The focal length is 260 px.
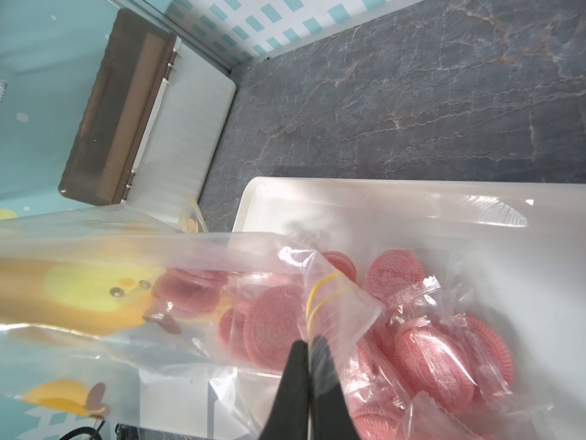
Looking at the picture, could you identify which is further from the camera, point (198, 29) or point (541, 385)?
point (198, 29)

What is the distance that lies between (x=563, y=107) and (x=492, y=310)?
0.124 meters

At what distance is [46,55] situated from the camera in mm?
513

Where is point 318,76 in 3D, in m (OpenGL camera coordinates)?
(0.037, 0.186, -0.349)

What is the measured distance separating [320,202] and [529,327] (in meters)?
0.193

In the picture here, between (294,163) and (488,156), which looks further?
(294,163)

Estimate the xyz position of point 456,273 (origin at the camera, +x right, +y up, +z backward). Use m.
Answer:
(0.111, -0.034, -0.168)

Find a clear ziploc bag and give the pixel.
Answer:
(106, 302)

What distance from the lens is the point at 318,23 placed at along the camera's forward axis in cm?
40.8

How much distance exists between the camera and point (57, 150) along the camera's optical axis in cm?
55.8

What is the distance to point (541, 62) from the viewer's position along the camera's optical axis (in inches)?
6.31

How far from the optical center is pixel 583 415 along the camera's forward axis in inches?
4.53

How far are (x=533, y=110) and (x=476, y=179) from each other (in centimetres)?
5.1

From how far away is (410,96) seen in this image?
0.758ft

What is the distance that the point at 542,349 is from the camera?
0.425 feet

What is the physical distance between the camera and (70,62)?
535mm

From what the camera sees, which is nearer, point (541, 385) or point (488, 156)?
point (541, 385)

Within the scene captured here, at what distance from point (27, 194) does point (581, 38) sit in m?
0.828
